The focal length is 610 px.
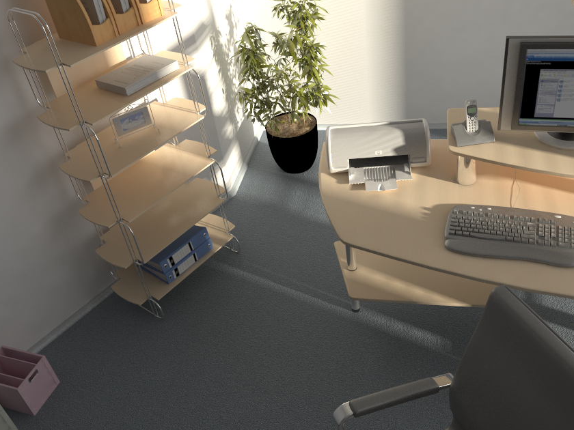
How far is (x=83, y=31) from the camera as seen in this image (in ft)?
7.67

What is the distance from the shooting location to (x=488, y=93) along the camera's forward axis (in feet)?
12.9

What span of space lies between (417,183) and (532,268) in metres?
0.62

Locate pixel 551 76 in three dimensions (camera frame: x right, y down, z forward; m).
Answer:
(0.94, -0.49, 2.13)

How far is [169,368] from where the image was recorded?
111 inches

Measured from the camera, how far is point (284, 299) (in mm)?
3068

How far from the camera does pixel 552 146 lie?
227cm

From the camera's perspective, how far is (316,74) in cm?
355

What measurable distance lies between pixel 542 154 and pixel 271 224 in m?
1.70

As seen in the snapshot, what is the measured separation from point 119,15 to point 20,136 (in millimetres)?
700

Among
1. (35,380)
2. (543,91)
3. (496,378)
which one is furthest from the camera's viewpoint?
(35,380)

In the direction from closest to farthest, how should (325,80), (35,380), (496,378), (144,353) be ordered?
(496,378)
(35,380)
(144,353)
(325,80)

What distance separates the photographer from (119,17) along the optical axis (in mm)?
2392

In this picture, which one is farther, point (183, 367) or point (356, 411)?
point (183, 367)

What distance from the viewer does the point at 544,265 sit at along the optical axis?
202cm

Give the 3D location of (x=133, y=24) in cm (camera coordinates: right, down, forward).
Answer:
(-62, -77, 245)

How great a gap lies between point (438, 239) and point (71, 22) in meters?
1.63

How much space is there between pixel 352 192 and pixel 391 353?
2.56 feet

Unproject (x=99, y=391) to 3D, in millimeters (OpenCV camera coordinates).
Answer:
(-850, 800, 2777)

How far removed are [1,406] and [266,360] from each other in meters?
1.13

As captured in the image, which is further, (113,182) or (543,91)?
(113,182)

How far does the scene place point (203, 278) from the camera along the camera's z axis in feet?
10.7
